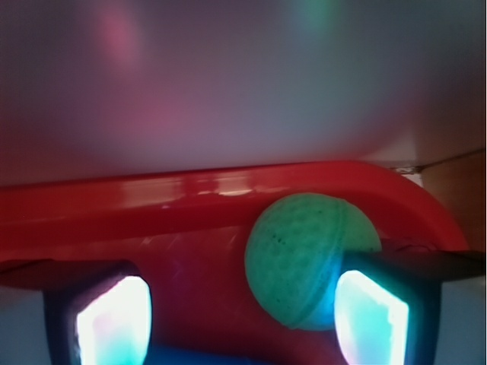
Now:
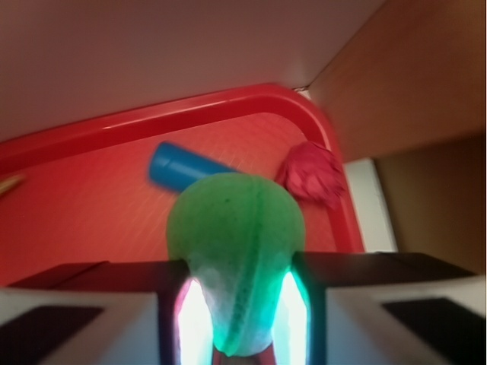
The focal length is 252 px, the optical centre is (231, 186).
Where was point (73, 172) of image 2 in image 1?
out of view
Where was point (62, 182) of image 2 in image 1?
out of view
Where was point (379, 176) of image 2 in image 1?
out of view
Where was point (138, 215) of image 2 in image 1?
out of view
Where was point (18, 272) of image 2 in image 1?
out of view
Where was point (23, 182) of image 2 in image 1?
out of view
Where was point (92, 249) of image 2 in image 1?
out of view
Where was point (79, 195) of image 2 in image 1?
out of view
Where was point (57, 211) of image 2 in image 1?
out of view
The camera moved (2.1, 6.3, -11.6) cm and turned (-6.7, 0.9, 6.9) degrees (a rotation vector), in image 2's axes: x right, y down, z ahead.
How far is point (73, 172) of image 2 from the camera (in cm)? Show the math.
Match in image 1: out of view, so can't triangulate
Depth by eye ≈ 19.6 cm
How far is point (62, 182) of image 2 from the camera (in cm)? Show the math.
Match in image 1: out of view, so can't triangulate
Depth by eye ≈ 19.4 cm
